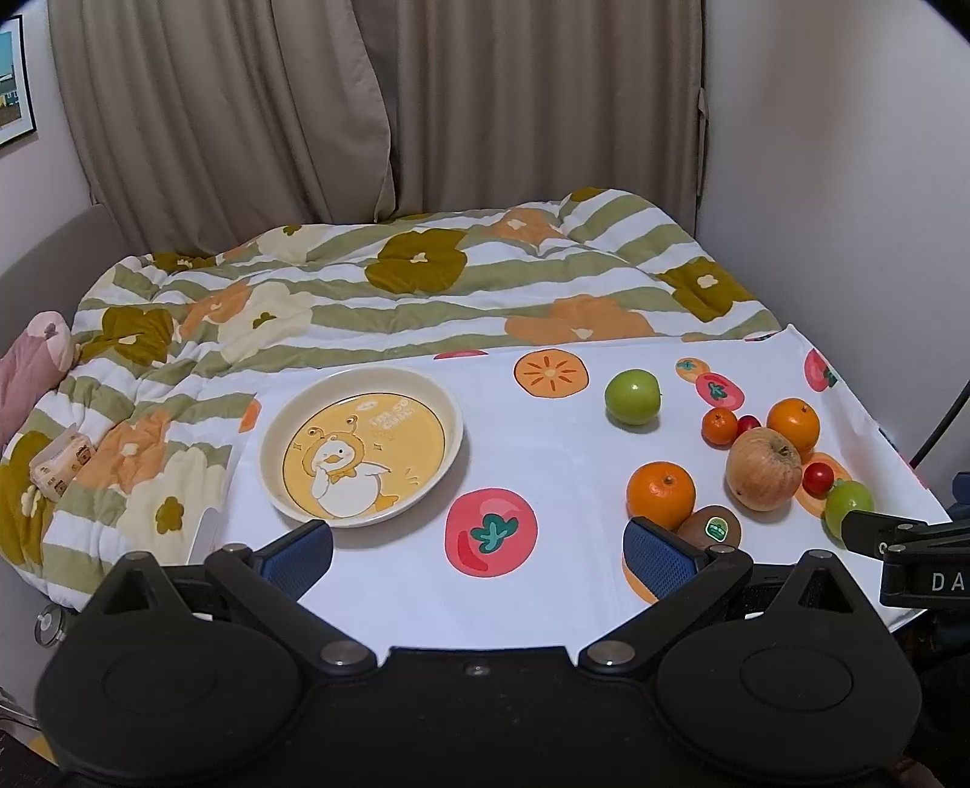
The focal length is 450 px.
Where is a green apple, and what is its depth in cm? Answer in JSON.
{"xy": [635, 390], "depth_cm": 40.6}
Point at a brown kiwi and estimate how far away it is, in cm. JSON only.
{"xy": [709, 526], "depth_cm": 30.1}
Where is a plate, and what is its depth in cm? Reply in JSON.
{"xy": [362, 444], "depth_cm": 42.8}
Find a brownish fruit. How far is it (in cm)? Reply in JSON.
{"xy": [762, 474], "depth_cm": 31.1}
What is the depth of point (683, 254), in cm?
100.5
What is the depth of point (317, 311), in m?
0.930
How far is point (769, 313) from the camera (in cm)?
77.1
